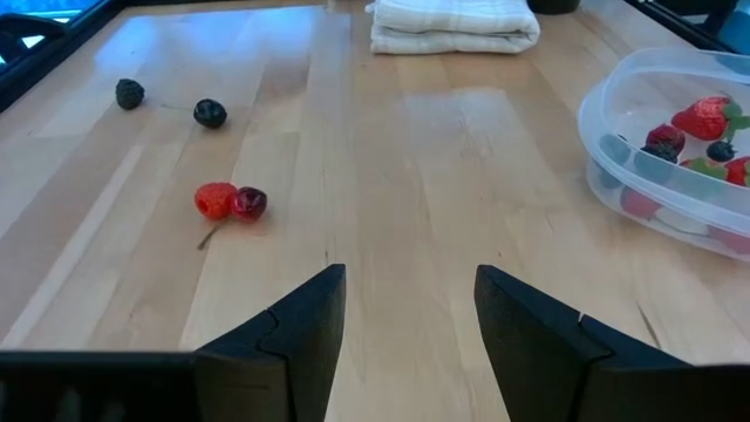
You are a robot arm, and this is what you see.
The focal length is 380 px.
[request] If the arm on the image's right takes whichever of the two is further right, which does it take, the dark berry seen at column 720, row 151 or the red cherry seen at column 251, row 199?
[reply] the dark berry
[request] A sideways reach starts at the blackberry seen at column 129, row 89 and ends at the dark berry seen at column 720, row 151. Which image direction is that, left or right?
[reply] right
[request] Is it true or false that the blackberry seen at column 129, row 89 lies on the side of the red cherry seen at column 251, row 199 opposite the left?
[reply] false
[request] With a dark bar growing down from the image's top, would the red cherry seen at column 251, row 199 stay uncovered longer than the blackberry seen at column 129, row 89?
[reply] yes
